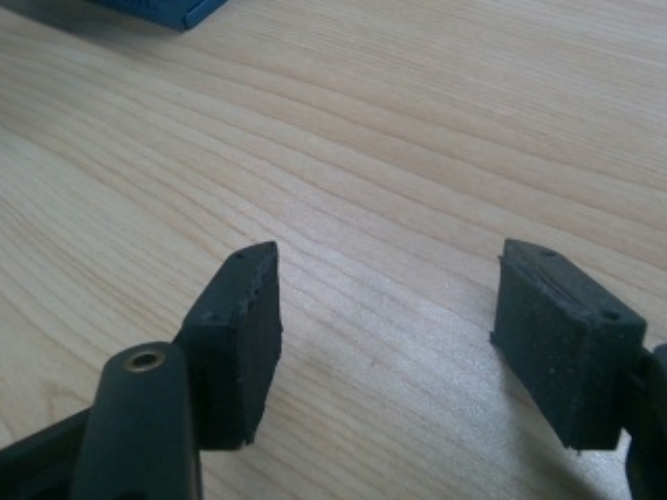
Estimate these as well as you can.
The distance from the camera to the spot at (99, 198) comes out to 6.5 in.
In this image, the depth of the spot at (292, 321) is roughly 4.8 in.
From the viewpoint of this photo, the spot at (474, 242) is 4.8 in away.
Seen from the camera, the spot at (153, 380) lies at a depth of 2.4 in.
The nearer to the camera, of the spot at (593, 205) and the spot at (574, 426), is the spot at (574, 426).
The distance from the camera to the spot at (615, 471) is 3.2 in.
The real-world distance between the spot at (292, 321) and the spot at (574, 426) is approximately 2.8 in.
